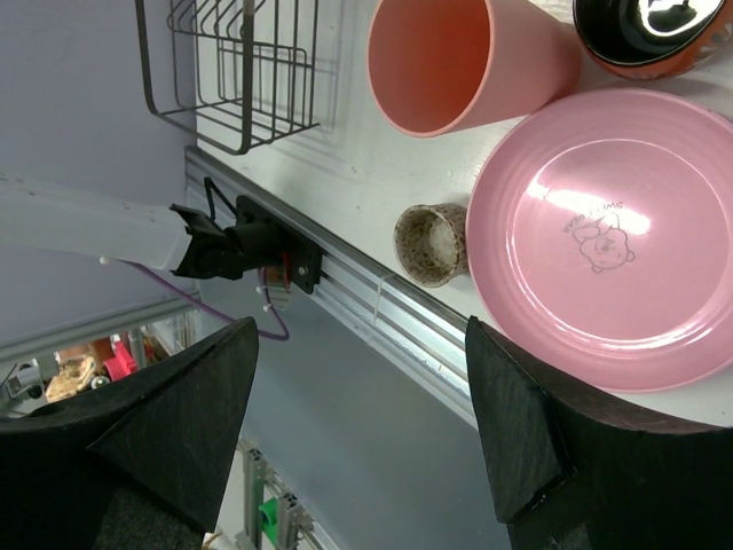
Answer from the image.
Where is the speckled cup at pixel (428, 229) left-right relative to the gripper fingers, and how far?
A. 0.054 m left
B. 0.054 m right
B

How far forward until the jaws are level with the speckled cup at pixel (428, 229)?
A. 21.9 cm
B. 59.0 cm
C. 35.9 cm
A

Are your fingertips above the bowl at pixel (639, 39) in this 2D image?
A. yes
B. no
B

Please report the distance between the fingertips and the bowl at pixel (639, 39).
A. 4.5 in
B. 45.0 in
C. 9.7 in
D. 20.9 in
C

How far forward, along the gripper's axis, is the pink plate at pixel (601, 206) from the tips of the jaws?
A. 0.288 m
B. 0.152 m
B

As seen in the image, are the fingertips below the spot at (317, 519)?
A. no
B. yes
A

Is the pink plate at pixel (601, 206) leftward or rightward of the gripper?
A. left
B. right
B

